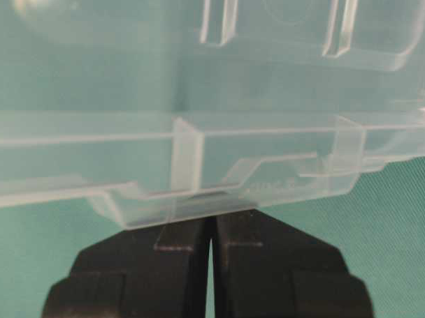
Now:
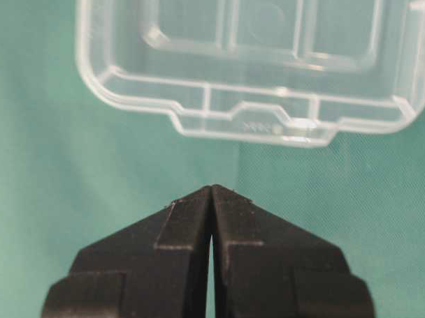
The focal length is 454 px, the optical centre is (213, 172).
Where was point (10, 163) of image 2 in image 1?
out of view
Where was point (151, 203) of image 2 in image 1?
[58, 236]
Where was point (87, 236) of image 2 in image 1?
out of view
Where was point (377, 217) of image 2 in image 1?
[344, 245]
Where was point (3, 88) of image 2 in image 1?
out of view
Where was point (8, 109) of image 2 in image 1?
out of view
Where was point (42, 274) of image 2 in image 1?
out of view
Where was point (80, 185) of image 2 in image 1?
out of view
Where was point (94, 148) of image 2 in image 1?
out of view
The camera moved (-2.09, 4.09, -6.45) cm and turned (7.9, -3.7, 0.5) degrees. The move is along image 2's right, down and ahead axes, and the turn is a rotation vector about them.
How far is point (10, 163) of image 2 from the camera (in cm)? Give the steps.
Same point in image 1: out of view, so can't triangulate
Depth: about 26.5 cm
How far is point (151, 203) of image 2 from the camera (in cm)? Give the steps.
Same point in image 1: (58, 236)
Lens distortion: small
With the camera's turn undone = (58, 236) rotated by (-7.9, 3.7, -0.5) degrees = (87, 301)
Disparity in y = 301 - 203 = 98 px
Pixels from centre = 301 - 172 = 129 px
Depth = (focal length * move down - pixels from centre * move ahead) / disparity = (454 * 4.09 - 129 * (-6.45)) / 98 = (1856.86 - (-832.05)) / 98 = 2688.91 / 98 = 27.4 cm
